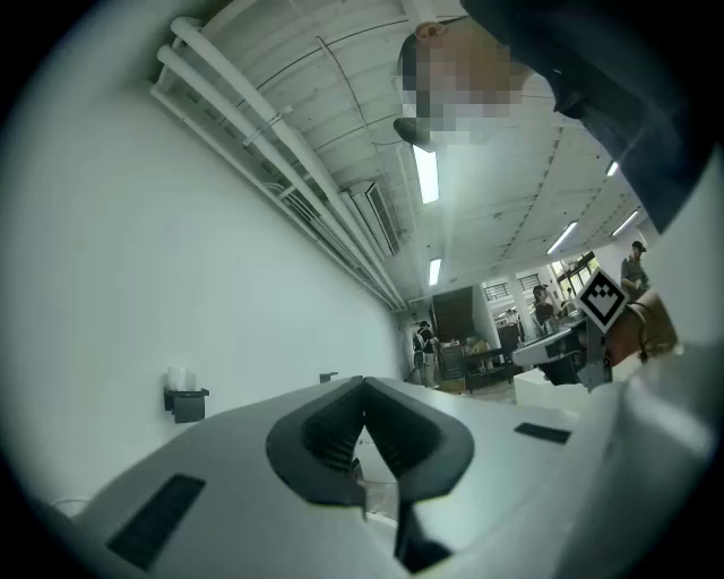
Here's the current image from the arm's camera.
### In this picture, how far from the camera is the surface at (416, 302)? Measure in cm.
584.1 cm

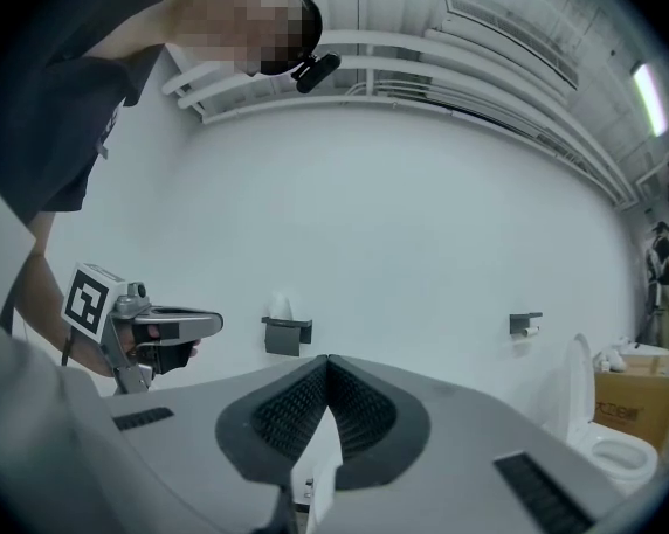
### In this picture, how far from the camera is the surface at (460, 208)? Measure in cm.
83.8 cm

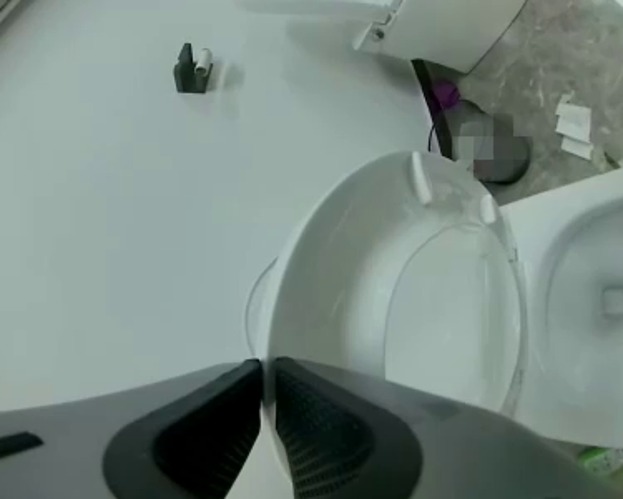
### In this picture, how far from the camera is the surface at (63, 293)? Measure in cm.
49.8 cm

